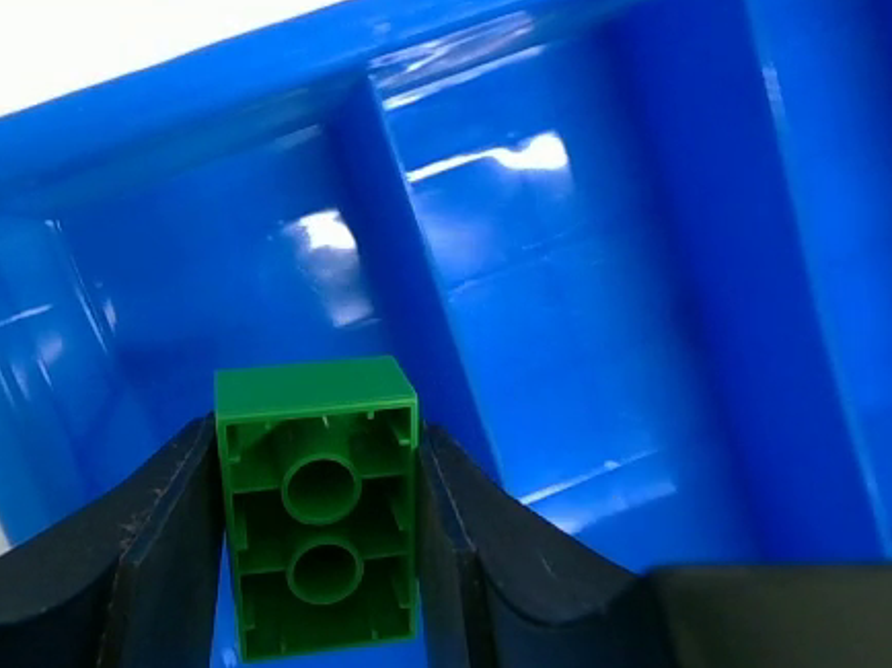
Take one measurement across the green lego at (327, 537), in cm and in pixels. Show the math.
True size ≈ 4.8 cm
Edge pixels: (312, 364), (338, 647)
Size in pixels = √((338 − 312)² + (647 − 364)²) = 284 px
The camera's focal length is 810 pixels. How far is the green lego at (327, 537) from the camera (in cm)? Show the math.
Depth = focal length × true size / size in pixels = 810 × 4.8 / 284 = 13.7 cm
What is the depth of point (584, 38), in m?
0.219
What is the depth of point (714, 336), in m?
0.229
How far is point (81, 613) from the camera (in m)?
0.066
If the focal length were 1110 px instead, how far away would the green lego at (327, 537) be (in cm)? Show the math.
Depth = focal length × true size / size in pixels = 1110 × 4.8 / 284 = 18.8 cm
